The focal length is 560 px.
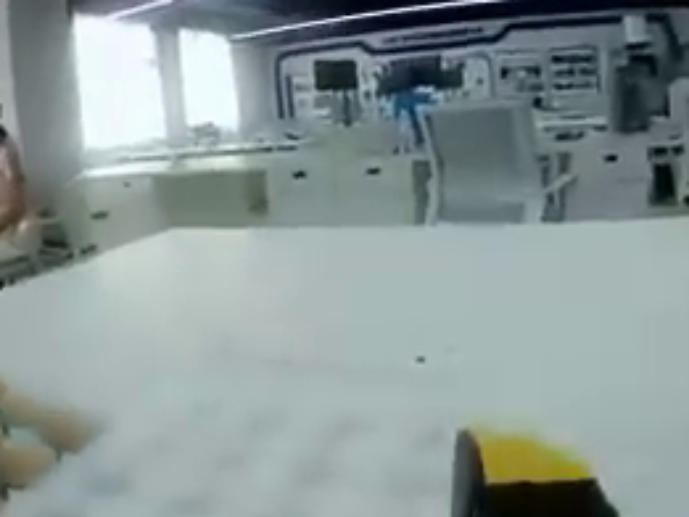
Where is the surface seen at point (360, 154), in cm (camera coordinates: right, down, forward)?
(8.6, -52.3, 279.0)

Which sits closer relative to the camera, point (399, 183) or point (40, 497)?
point (40, 497)

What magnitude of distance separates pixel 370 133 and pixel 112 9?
3.496 m

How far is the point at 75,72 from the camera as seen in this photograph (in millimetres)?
4233

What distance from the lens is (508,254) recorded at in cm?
83.4

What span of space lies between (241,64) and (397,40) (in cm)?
173.8

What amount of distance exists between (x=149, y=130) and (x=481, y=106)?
4283 millimetres

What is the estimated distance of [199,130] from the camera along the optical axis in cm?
539.8

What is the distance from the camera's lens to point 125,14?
481.0 centimetres

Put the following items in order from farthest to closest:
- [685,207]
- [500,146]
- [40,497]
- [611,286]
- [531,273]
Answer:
1. [685,207]
2. [500,146]
3. [531,273]
4. [611,286]
5. [40,497]

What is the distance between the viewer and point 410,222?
2.729 m

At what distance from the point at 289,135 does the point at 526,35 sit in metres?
2.788

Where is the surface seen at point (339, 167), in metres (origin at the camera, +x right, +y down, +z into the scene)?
(-0.023, -0.460, 2.806)

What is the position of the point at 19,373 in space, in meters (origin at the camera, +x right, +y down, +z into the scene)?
(-0.325, 0.130, 0.495)

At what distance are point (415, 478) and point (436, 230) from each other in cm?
72.6

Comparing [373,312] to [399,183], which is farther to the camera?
[399,183]

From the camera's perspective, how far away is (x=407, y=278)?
0.767 m

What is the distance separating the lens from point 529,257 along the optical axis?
0.807 metres

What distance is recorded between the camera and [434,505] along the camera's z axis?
12.23 inches

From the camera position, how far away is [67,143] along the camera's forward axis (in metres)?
4.239

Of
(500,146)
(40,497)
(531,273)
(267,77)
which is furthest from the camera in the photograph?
(267,77)

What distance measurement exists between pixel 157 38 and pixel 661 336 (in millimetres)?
5524
